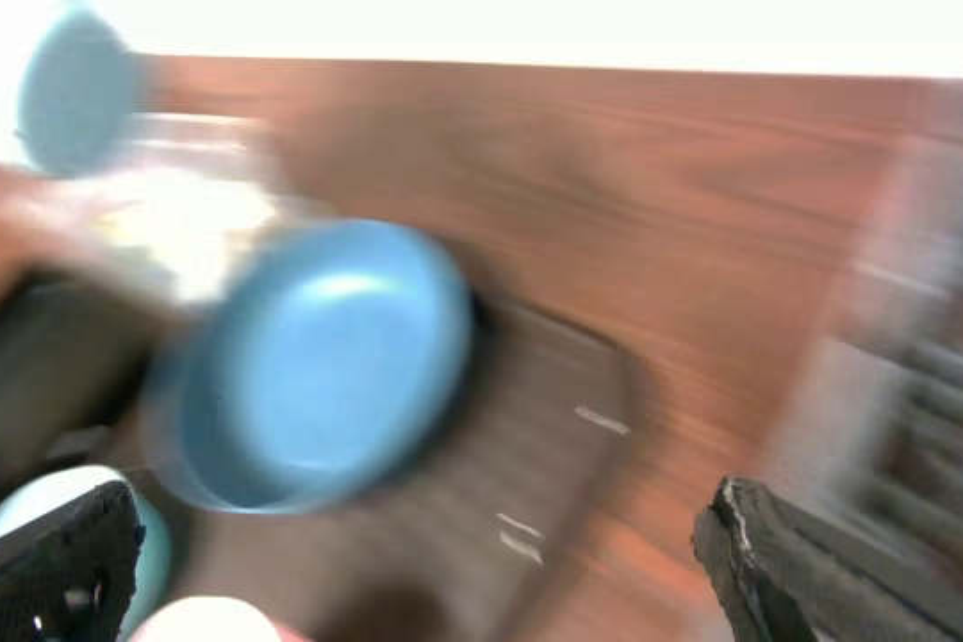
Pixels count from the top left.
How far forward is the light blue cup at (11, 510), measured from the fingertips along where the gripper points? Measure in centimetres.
23.0
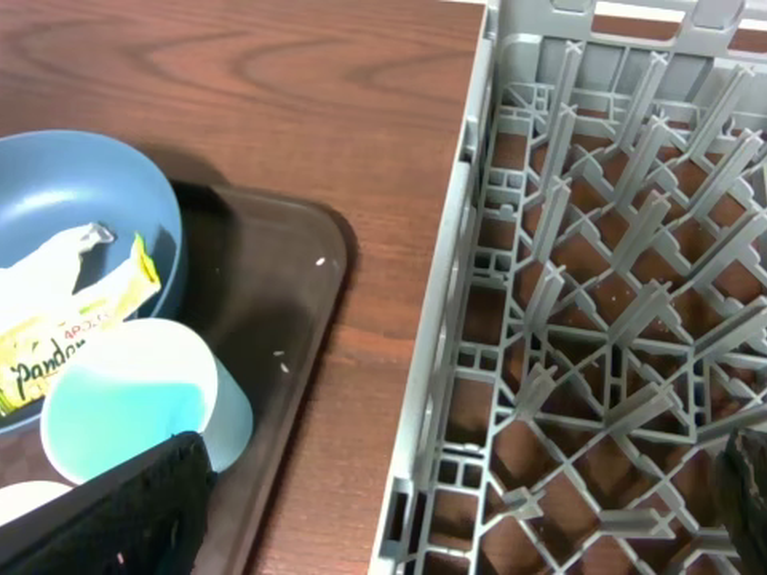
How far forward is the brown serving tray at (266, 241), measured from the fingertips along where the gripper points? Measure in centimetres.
27.2
